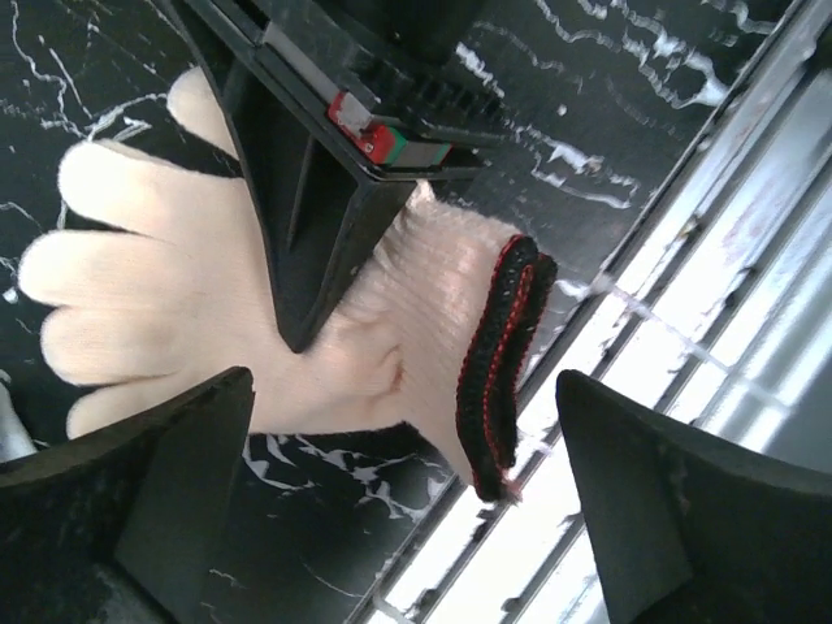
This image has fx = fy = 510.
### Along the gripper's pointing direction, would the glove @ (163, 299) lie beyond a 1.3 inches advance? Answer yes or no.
yes

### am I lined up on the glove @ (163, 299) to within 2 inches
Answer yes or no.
no

